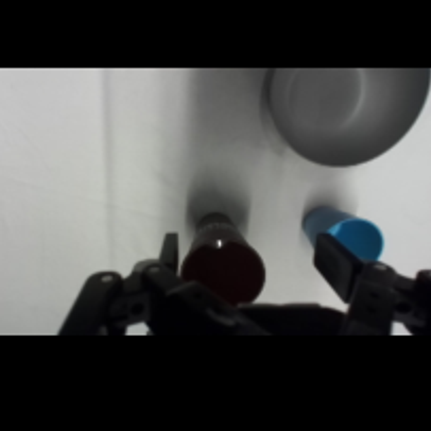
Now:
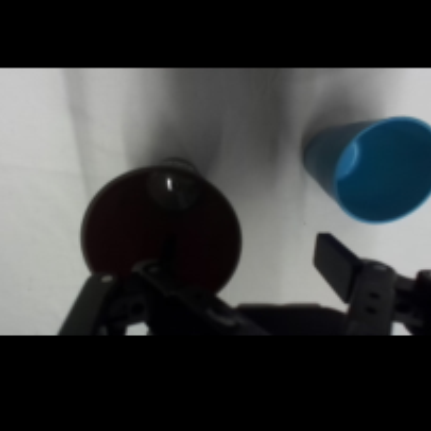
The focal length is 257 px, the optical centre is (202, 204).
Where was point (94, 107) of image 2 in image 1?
[174, 175]
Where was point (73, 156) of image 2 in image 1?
[153, 202]
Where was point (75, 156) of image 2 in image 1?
[155, 203]
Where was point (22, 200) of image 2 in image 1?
[112, 225]
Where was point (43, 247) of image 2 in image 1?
[118, 258]
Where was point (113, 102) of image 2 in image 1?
[187, 175]
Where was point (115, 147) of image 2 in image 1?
[182, 201]
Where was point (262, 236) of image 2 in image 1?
[268, 272]
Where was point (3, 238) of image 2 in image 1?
[92, 248]
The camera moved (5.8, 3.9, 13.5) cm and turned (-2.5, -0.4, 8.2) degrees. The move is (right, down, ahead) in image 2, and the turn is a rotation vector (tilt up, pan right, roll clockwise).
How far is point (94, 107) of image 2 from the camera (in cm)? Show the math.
In image 1: (174, 175)
Lens distortion: small
Without the rotation = (174, 175) rotated by (2.5, 0.4, -8.2) degrees = (171, 168)
Parallax in x = 171 − 94 = 77 px
Pixels from centre = 171 − 202 = -31 px
Depth = (focal length × move right − pixels from centre × move ahead) / parallax = (257 × 5.8 − (-31) × 13.5) / 77 = (1490.6 − (-418.5)) / 77 = 1909.1 / 77 = 24.8 cm
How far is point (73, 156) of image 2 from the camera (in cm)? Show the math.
In image 1: (153, 202)
Lens distortion: small
Without the rotation = (153, 202) rotated by (2.5, 0.4, -8.2) degrees = (154, 198)
Parallax in x = 154 − 73 = 81 px
Pixels from centre = 154 − 202 = -48 px
Depth = (focal length × move right − pixels from centre × move ahead) / parallax = (257 × 5.8 − (-48) × 13.5) / 81 = (1490.6 − (-648)) / 81 = 2138.6 / 81 = 26.4 cm
